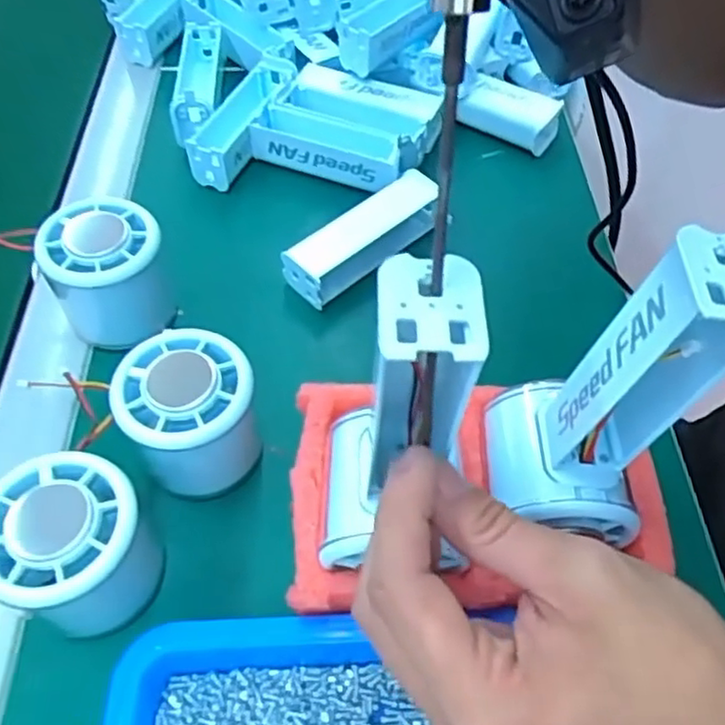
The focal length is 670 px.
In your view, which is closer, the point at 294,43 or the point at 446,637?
the point at 446,637

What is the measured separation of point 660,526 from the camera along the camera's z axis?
0.847 ft

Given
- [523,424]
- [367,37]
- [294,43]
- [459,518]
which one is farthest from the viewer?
[294,43]

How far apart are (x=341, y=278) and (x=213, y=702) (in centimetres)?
21.6

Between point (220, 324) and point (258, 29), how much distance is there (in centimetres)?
23.2

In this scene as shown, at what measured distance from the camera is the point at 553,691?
160 mm

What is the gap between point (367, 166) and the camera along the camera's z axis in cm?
40.6

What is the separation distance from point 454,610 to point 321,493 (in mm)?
105

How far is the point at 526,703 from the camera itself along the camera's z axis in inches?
6.23

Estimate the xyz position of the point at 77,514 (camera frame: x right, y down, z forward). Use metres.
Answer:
(-0.102, 0.054, 0.239)

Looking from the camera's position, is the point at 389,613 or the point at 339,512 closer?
the point at 389,613

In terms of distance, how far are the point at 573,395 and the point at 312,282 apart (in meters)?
0.17

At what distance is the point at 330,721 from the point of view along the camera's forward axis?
25.0 cm

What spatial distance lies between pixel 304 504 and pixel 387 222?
182mm

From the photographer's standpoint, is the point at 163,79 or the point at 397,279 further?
the point at 163,79

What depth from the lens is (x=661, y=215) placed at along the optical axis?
0.50 meters

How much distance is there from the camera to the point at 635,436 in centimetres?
23.1

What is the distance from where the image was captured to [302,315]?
14.92 inches

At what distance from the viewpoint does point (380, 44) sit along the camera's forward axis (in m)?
0.43

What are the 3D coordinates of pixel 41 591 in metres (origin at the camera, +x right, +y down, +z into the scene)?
(-0.108, 0.077, 0.226)

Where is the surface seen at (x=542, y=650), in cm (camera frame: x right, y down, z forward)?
(4.5, 7.2, 16.8)

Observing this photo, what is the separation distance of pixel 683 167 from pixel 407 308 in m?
0.40

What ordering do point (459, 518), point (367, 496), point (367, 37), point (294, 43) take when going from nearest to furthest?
point (459, 518) < point (367, 496) < point (367, 37) < point (294, 43)
